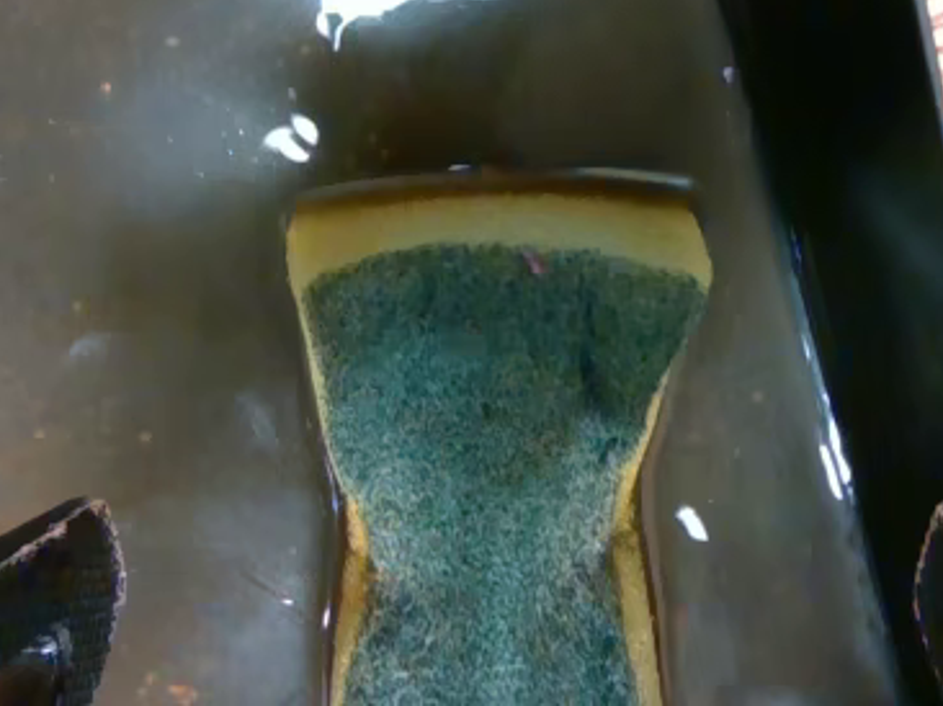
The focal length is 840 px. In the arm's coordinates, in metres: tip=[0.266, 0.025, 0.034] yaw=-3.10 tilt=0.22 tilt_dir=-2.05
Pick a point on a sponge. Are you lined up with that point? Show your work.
Sponge: at (503, 295)
Spot straight below the gripper: (507, 510)
Gap right in the picture ~ -0.001 m
Gap up in the picture ~ 0.027 m
Picture right, in the arm's axes = (cos(yaw), sin(yaw)) = (cos(-3.10), sin(-3.10)) = (-0.999, -0.042)
Picture up, in the arm's axes = (-sin(yaw), cos(yaw)) = (0.042, -0.999)
Move = gap right * picture right + gap up * picture up = -0.001 * (-0.999, -0.042) + 0.027 * (0.042, -0.999) = (0.002, -0.027) m
New position = tip + move = (0.266, 0.025) + (0.002, -0.027) = (0.268, -0.002) m
Distance to move = sqrt(0.002**2 + (-0.027)**2) = 0.027 m
Lined up (within 0.02 m)? 0.027 >= 0.02, so no
